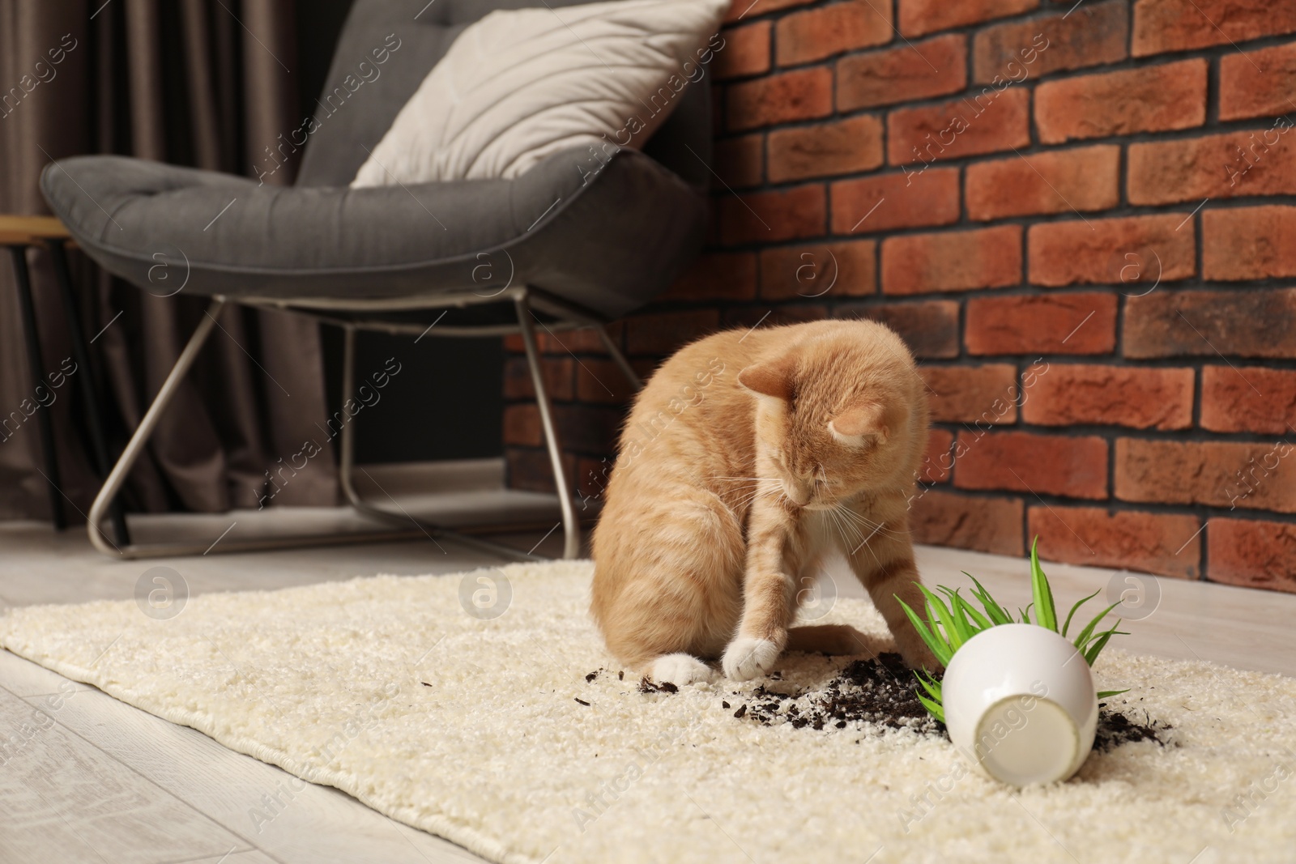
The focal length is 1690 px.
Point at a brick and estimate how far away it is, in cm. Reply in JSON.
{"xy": [1111, 397], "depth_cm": 189.4}
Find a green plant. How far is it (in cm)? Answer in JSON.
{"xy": [971, 623], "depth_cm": 129.1}
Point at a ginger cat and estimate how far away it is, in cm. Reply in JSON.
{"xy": [760, 498], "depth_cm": 134.4}
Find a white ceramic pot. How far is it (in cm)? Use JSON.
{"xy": [1021, 704], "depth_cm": 108.9}
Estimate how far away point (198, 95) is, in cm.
251.6
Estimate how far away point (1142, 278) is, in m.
1.854
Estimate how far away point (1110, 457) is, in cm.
189.7
